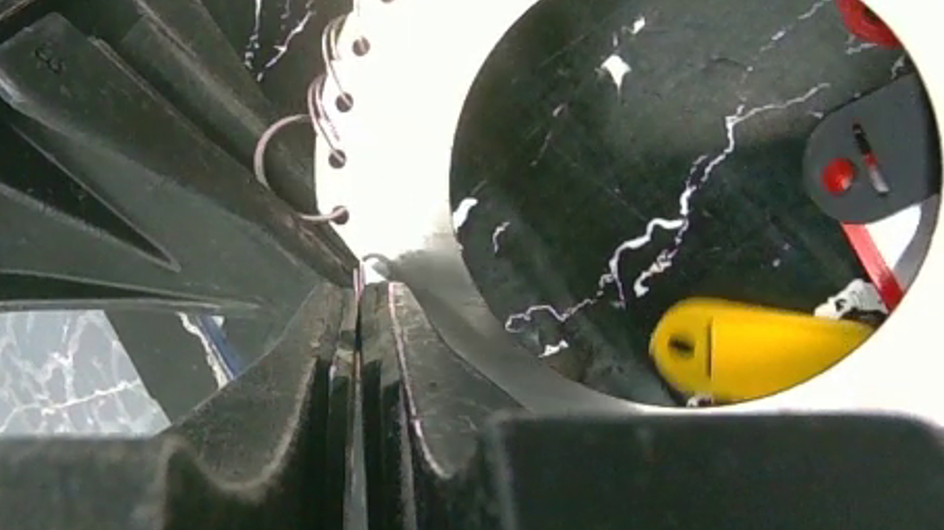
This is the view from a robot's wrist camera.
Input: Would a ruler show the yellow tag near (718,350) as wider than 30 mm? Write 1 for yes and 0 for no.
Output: 0
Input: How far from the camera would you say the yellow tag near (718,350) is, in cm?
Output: 17.1 cm
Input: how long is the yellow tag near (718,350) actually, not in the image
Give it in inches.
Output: 1.4 in
